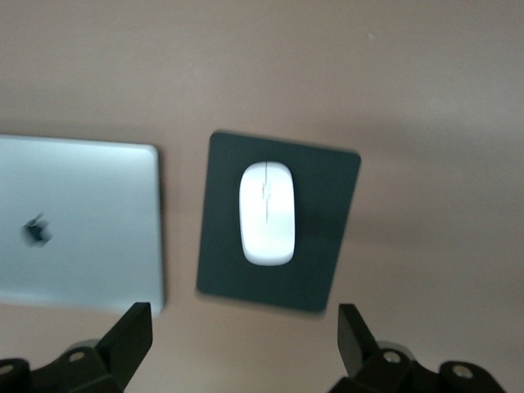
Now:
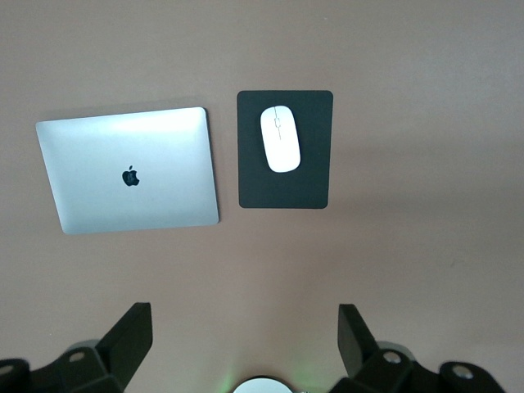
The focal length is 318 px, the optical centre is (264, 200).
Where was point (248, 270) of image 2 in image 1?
[198, 376]
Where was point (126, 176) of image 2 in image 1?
[29, 228]
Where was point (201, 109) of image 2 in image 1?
[152, 148]
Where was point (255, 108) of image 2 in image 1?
[236, 160]
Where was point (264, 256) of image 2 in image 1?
[224, 363]
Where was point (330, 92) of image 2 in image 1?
[357, 153]
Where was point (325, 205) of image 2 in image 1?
[322, 309]
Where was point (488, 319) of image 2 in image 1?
out of view
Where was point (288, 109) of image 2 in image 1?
[287, 170]
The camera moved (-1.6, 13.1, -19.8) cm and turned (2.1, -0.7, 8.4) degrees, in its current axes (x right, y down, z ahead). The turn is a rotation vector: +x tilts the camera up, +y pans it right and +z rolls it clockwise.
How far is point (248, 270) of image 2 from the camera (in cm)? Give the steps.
Same point in image 1: (198, 376)
Lens distortion: small
Without the rotation = (198, 376) rotated by (-2.1, 0.7, -8.4) degrees = (228, 399)
Parallax in y = 399 − 270 = 129 px
Pixels from centre = 399 − 200 = 199 px
Depth = (focal length × move down − pixels from centre × move ahead) / parallax = (318 × 13.1 − 199 × (-19.8)) / 129 = (4165.8 − (-3940.2)) / 129 = 8106 / 129 = 62.8 cm
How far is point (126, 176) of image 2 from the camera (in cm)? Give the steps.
Same point in image 1: (29, 228)
Lens distortion: small
Without the rotation = (29, 228) rotated by (-2.1, 0.7, -8.4) degrees = (41, 273)
Parallax in y = 273 − 176 = 97 px
Pixels from centre = 273 − 200 = 73 px
Depth = (focal length × move down − pixels from centre × move ahead) / parallax = (318 × 13.1 − 73 × (-19.8)) / 97 = (4165.8 − (-1445.4)) / 97 = 5611.2 / 97 = 57.8 cm
